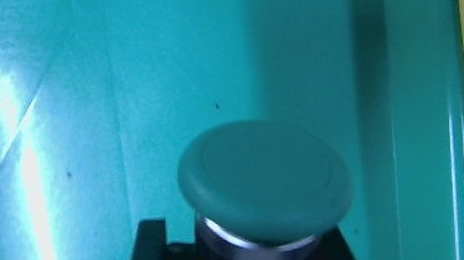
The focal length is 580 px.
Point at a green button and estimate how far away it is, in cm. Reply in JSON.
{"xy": [263, 180], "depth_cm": 13.2}
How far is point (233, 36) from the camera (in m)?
0.219
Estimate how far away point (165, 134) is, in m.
0.226
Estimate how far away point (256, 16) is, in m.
0.218
